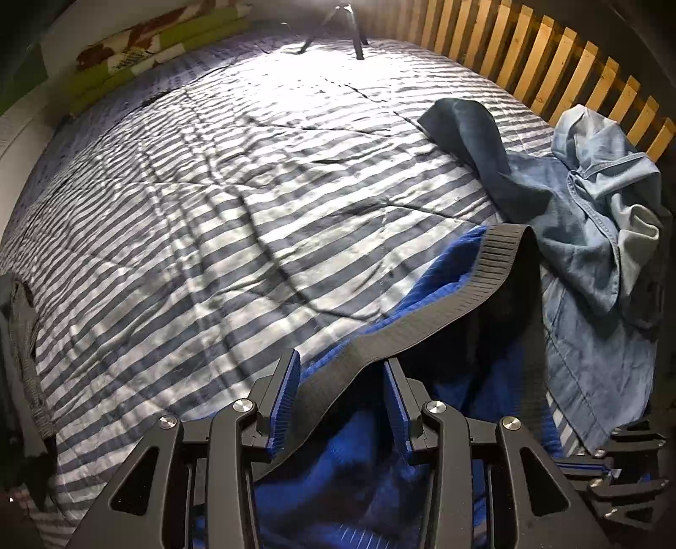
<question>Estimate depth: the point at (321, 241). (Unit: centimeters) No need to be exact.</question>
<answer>about 19 cm</answer>
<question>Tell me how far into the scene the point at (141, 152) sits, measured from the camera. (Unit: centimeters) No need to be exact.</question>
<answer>about 25 cm</answer>
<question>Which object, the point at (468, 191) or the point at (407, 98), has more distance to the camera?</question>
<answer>the point at (407, 98)</answer>
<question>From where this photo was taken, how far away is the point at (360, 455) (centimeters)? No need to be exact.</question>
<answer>about 12 cm</answer>
